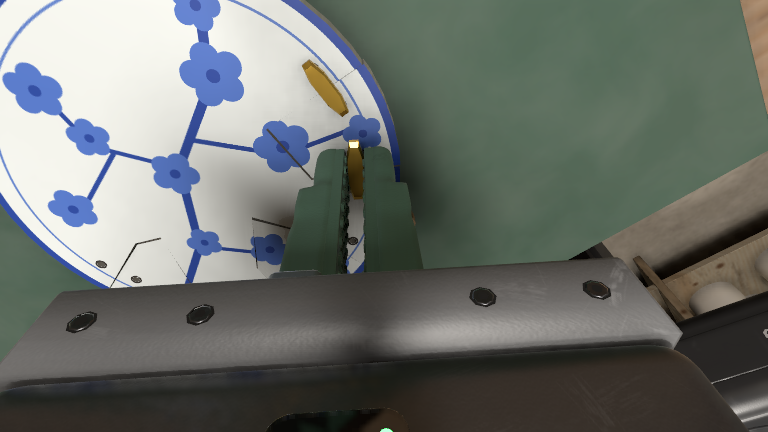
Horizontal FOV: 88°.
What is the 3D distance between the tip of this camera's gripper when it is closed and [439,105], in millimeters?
53

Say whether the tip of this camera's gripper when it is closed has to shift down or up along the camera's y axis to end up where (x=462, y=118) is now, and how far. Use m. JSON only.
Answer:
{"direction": "up", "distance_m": 0.027}

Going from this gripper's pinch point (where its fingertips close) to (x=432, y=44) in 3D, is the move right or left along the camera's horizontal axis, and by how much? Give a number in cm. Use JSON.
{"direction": "right", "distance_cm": 3.2}

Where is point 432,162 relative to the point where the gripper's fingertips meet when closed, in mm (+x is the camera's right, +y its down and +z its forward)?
(35, -8, 37)

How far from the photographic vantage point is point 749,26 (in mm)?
182

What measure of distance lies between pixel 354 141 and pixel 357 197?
2.5 centimetres

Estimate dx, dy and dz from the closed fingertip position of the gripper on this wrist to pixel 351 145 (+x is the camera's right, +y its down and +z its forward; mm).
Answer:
(-1, -8, -9)

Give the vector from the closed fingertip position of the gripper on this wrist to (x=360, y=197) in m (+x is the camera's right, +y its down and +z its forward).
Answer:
(0.001, 0.011, 0.005)

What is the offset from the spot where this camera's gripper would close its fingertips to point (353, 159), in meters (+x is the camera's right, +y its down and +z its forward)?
(-0.001, -0.003, -0.006)

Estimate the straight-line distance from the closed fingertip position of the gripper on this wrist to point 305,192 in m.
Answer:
0.038

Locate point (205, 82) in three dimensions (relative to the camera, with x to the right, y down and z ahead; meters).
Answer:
(-0.073, -0.054, 0.163)

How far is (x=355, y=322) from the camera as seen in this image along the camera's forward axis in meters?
0.068

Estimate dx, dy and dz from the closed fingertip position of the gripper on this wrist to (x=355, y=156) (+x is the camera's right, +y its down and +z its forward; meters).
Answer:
(0.000, -0.005, -0.006)

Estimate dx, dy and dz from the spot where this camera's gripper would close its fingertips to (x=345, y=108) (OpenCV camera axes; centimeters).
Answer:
(-0.5, -2.7, 0.7)

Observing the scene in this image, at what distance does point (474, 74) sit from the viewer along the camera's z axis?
0.176 m

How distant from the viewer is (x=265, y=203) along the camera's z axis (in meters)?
0.197

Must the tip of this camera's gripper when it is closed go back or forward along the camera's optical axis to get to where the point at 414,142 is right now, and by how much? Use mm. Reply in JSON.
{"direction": "forward", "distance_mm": 30}

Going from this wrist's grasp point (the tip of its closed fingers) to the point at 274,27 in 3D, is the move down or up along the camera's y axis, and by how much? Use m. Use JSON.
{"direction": "up", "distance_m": 0.053}
